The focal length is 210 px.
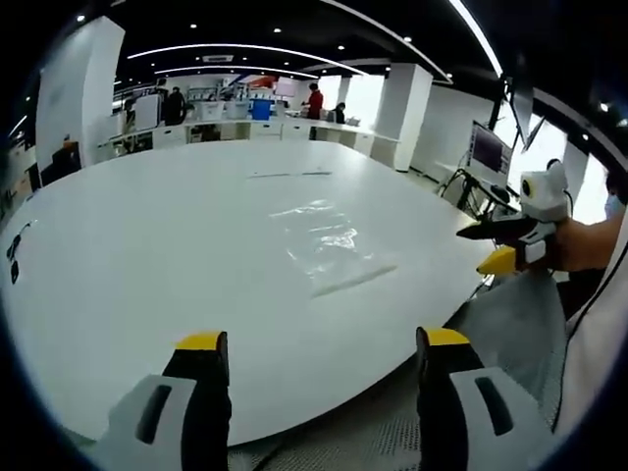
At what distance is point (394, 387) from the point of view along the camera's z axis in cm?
17.4

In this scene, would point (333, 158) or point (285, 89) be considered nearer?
point (333, 158)

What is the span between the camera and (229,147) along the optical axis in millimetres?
836

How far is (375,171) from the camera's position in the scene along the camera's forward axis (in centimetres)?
85.6

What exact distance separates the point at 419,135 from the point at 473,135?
448.5 centimetres

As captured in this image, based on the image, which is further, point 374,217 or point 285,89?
point 285,89

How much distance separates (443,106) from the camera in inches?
137.91

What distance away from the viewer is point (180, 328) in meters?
0.18

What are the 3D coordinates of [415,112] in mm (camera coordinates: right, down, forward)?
(1980, -2537, 3405)

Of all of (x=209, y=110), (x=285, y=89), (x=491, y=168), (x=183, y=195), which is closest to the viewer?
(x=183, y=195)

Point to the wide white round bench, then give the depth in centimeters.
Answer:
[147, 255], 24.9 centimeters

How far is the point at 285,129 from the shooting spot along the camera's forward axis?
2.36 meters

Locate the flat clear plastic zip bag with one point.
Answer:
[329,246]

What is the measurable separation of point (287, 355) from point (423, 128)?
539.7cm

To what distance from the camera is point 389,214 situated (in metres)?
0.51

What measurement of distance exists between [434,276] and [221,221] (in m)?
0.41

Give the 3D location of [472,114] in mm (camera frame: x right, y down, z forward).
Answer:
(3310, -2622, 2993)

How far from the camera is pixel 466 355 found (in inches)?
2.57

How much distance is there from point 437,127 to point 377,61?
88.20 inches
